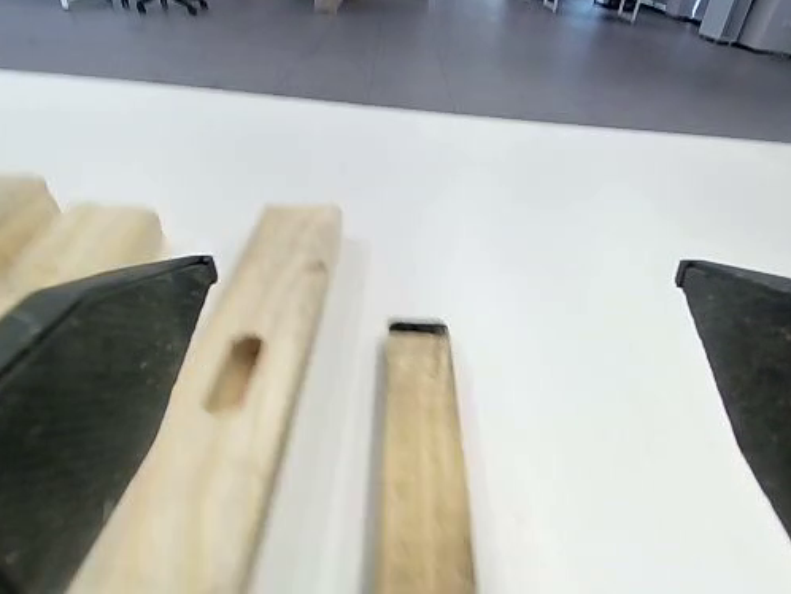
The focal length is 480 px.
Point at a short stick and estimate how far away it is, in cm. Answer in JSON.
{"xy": [420, 467], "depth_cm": 13.3}
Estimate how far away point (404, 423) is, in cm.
14.5
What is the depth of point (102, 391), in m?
0.066
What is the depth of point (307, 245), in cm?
20.2
